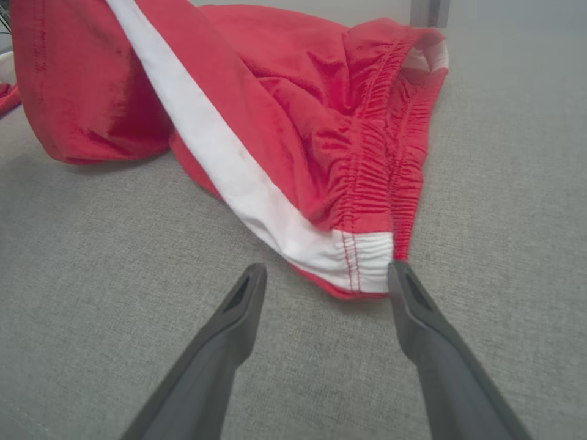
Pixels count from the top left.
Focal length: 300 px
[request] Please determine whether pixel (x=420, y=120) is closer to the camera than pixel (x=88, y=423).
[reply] no
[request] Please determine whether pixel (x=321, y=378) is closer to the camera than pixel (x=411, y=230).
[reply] yes
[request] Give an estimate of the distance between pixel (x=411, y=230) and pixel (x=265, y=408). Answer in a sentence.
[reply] My estimate is 3.9 inches.
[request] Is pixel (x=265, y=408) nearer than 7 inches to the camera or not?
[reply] yes
